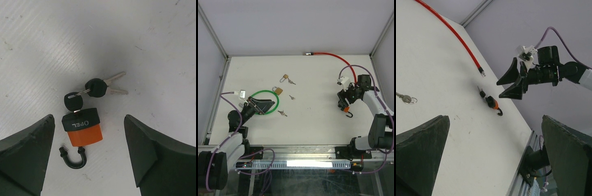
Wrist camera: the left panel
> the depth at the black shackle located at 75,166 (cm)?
Measured from the camera, the black shackle located at 75,166 is 22.5 cm away.
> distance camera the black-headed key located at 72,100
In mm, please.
Relative to the camera, the black-headed key located at 72,100 sits at a depth of 191 mm.
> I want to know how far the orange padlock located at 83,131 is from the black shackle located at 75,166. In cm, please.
A straight line from the orange padlock located at 83,131 to the black shackle located at 75,166 would be 6.7 cm long.
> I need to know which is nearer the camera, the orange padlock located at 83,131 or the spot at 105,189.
Of the spot at 105,189 and the orange padlock located at 83,131, the one nearer the lens is the orange padlock located at 83,131.
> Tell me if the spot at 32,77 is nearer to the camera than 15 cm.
no
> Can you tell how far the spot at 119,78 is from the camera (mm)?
The spot at 119,78 is at a depth of 204 mm.
